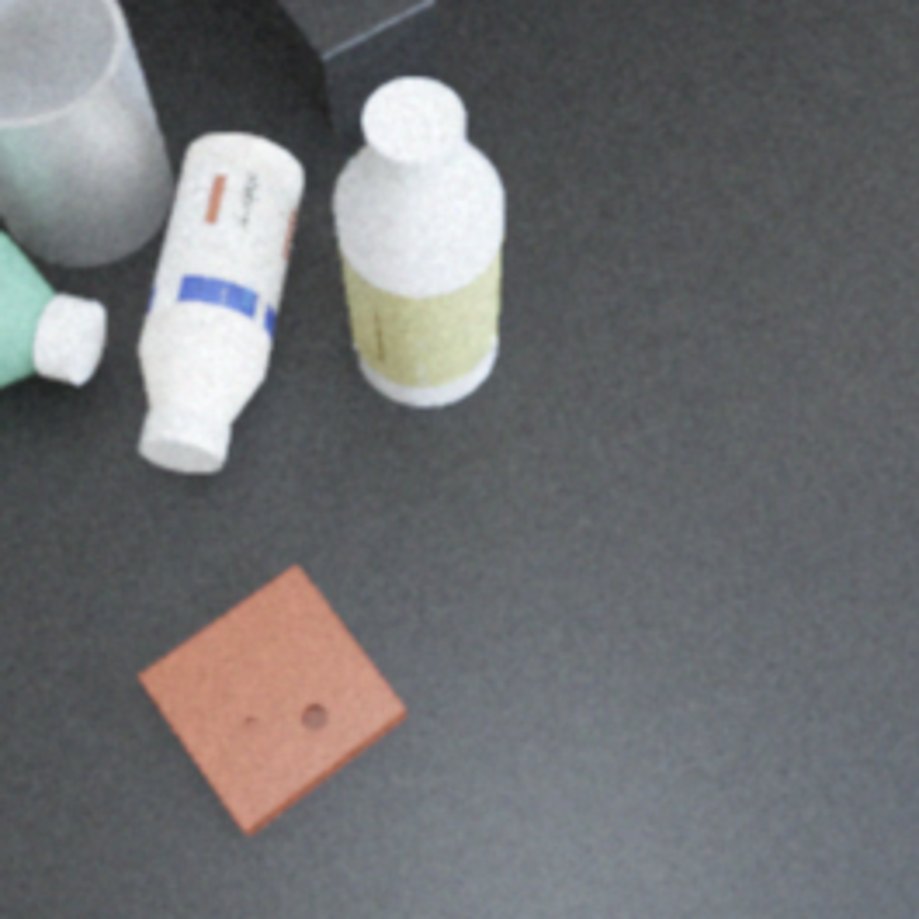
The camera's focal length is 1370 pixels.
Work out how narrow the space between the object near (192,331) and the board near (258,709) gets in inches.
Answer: Approx. 1.8 inches.
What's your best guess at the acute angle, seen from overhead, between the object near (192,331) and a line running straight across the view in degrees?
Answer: Approx. 83 degrees.
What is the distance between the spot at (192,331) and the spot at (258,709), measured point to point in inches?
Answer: Approx. 5.4 inches.
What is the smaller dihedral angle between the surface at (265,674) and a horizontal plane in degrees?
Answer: Approx. 0 degrees.
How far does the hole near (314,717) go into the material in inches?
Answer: Approx. 0.3 inches.
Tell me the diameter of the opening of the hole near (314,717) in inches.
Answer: Approx. 0.4 inches.
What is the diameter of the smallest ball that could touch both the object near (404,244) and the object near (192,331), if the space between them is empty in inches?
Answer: Approx. 1.2 inches.
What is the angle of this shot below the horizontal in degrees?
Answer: Approx. 68 degrees.
